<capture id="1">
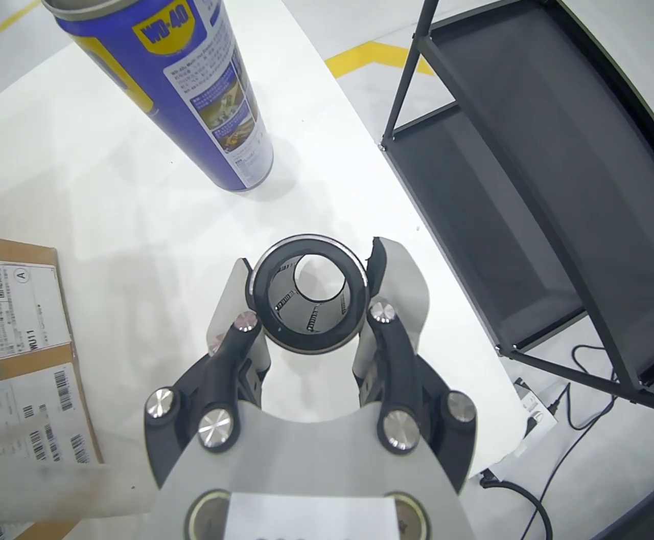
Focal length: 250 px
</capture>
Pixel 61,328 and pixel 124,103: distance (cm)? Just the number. 23.0
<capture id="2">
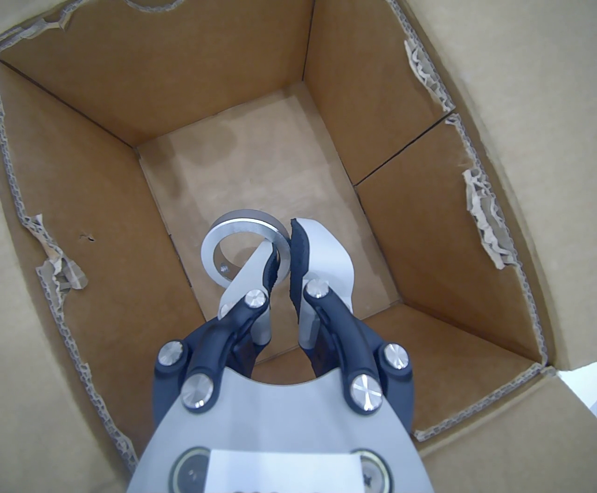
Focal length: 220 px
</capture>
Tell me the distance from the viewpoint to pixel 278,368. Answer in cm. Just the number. 22.3
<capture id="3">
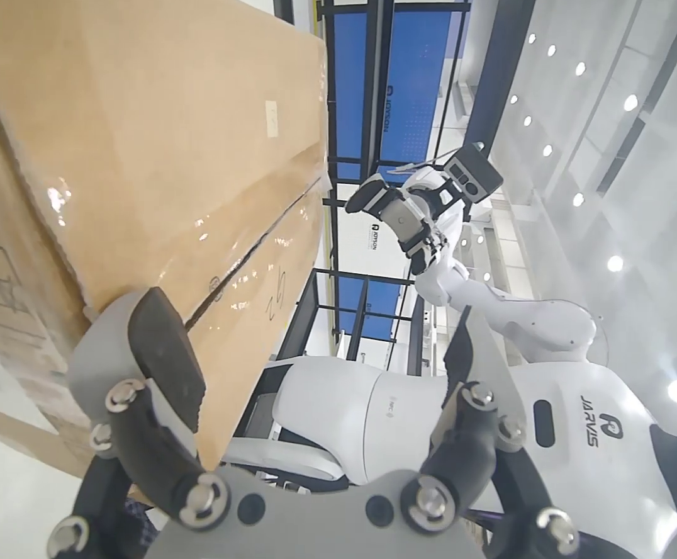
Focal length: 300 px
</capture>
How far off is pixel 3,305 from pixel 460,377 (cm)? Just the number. 14.4
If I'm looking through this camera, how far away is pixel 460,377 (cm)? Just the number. 9.7
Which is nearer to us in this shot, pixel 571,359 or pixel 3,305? pixel 3,305
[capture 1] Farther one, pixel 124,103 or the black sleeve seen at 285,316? pixel 124,103
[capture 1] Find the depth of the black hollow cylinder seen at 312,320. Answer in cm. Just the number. 11.0
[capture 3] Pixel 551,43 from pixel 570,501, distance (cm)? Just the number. 765.9
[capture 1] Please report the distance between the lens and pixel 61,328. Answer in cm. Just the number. 20.7
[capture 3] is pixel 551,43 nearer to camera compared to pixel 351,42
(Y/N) N
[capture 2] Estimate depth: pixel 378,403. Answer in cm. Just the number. 5.2
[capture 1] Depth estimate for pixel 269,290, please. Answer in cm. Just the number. 9.8
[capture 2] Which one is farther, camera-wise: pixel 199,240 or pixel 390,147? pixel 199,240
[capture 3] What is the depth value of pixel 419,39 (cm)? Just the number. 228.1
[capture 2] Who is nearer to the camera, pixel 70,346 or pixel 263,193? pixel 70,346
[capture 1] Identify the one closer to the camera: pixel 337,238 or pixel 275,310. pixel 275,310
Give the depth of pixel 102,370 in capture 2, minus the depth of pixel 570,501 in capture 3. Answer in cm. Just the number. -24.0
